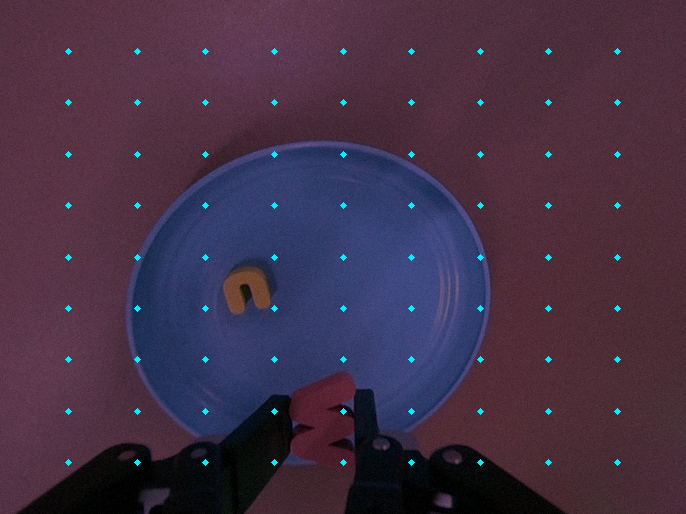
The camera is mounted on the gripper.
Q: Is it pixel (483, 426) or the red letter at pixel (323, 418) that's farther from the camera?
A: pixel (483, 426)
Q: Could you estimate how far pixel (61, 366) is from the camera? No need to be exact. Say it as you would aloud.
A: twenty-four centimetres
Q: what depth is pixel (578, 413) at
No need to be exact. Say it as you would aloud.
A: thirty-two centimetres
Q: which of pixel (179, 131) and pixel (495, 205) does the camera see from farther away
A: pixel (495, 205)
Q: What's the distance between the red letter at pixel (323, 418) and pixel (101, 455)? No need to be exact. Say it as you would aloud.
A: seven centimetres
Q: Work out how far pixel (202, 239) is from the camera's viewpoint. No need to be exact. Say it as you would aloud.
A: twenty-two centimetres
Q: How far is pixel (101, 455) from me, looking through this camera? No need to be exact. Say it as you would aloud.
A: eleven centimetres
